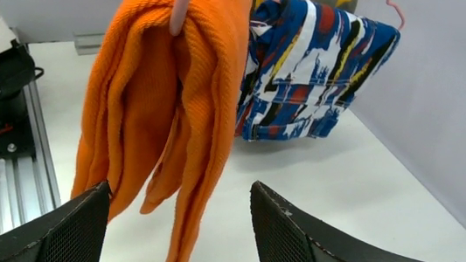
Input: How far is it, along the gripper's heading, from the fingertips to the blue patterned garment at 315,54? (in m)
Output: 0.338 m
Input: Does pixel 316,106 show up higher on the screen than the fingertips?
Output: yes
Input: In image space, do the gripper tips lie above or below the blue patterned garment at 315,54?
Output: below
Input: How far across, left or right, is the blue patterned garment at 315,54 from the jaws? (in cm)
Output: right 19.3 cm
